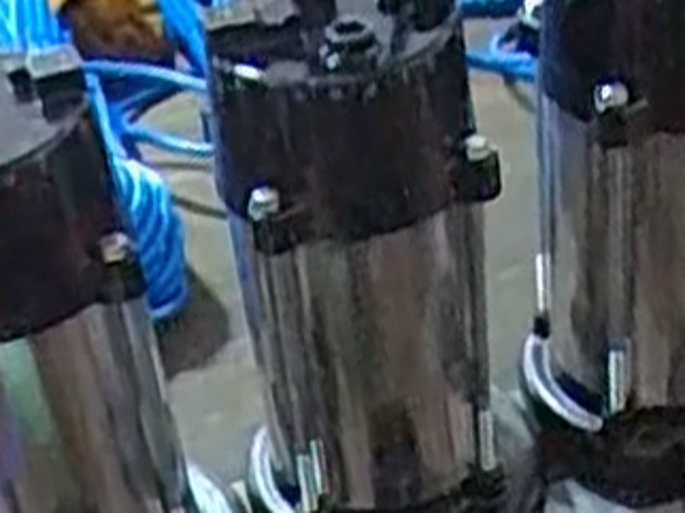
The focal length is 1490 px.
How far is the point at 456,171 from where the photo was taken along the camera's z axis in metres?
0.52

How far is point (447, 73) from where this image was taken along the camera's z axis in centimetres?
50.8

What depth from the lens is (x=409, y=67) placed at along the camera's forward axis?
1.658 feet

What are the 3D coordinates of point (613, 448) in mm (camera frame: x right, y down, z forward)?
(114, 81, 623)

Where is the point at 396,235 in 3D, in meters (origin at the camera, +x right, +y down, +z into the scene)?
(0.019, -0.007, 0.524)

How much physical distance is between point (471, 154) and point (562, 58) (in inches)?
2.93

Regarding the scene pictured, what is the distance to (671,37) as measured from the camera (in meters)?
0.53

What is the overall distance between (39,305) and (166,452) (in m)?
0.13

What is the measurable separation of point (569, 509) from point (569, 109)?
0.17m

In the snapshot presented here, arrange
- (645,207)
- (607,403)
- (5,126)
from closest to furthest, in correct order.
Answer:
(5,126)
(645,207)
(607,403)

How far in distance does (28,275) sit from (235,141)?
3.32 inches

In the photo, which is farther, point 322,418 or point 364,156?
point 322,418

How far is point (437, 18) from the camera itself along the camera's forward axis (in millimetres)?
516

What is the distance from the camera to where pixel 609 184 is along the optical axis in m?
0.57

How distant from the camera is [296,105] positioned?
49.2 centimetres

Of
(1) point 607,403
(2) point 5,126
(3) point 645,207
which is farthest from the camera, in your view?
(1) point 607,403

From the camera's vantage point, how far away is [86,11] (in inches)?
39.90

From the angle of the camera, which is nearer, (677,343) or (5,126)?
(5,126)

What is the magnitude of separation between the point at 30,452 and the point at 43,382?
5.7cm

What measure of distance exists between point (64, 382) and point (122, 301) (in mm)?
55

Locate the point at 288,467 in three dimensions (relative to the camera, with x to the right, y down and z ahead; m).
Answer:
(-0.022, 0.085, 0.598)

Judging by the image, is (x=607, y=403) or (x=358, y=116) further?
(x=607, y=403)

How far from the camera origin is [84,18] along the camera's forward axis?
100.3cm
